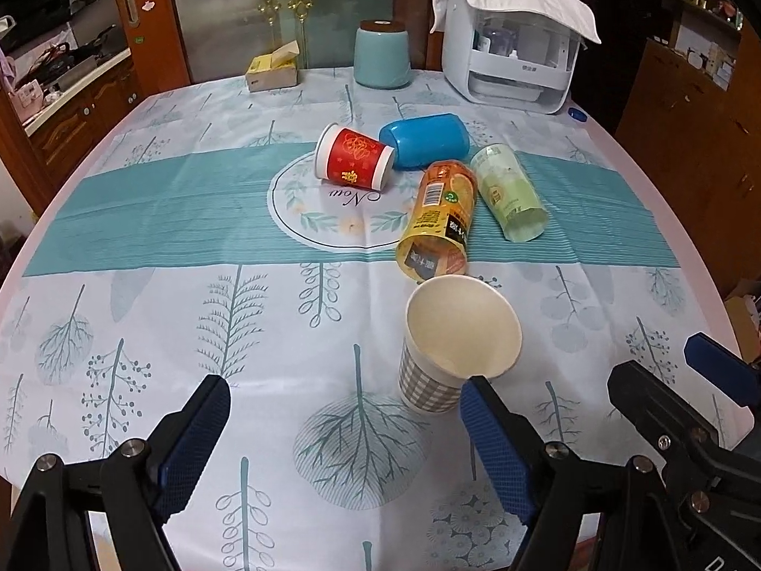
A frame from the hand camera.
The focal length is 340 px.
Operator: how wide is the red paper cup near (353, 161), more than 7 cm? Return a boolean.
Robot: True
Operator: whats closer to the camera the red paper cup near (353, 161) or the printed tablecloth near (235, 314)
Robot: The printed tablecloth
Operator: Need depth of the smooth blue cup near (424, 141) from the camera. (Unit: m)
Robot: 0.37 m
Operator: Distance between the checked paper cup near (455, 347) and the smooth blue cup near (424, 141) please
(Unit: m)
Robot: 0.28 m
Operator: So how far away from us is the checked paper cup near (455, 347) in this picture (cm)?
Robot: 20 cm
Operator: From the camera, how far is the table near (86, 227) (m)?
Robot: 0.38 m
